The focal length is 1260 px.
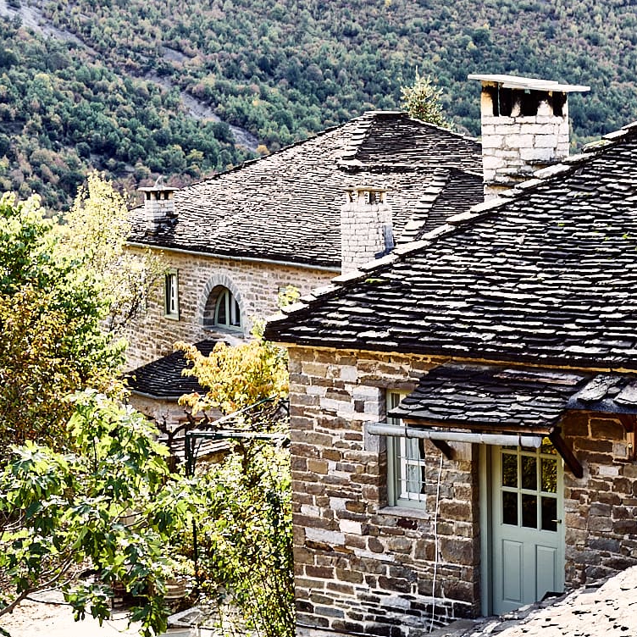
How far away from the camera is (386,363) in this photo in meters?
12.0

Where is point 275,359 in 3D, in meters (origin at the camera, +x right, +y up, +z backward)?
(-0.66, -0.63, -19.32)

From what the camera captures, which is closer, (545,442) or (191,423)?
(545,442)

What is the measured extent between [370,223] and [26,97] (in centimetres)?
3886

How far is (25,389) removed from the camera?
50.0 ft

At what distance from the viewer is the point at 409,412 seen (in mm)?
10588

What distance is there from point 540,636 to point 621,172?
256 inches

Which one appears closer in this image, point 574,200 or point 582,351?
point 582,351

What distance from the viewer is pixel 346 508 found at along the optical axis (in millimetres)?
12440

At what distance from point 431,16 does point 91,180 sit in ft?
124

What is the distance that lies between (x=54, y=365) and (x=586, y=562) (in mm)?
7392

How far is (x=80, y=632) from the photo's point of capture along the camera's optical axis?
720 inches

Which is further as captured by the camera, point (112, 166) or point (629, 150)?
point (112, 166)

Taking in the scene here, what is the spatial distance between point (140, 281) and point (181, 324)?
4.56 ft

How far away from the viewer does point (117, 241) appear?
2943 centimetres

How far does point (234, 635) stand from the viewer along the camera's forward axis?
15032 millimetres

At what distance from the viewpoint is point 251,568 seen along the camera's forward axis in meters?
14.2

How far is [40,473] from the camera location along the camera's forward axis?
9.93 metres

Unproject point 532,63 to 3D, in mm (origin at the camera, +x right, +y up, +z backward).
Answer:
(9784, 11646, -57763)

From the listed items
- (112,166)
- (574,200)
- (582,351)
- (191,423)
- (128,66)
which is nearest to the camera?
(582,351)

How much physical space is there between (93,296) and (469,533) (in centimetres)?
1064

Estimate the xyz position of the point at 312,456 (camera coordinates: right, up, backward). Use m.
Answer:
(-0.06, -1.39, -12.61)

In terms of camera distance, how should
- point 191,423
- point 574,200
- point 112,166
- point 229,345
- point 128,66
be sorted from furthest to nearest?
point 128,66
point 112,166
point 229,345
point 191,423
point 574,200
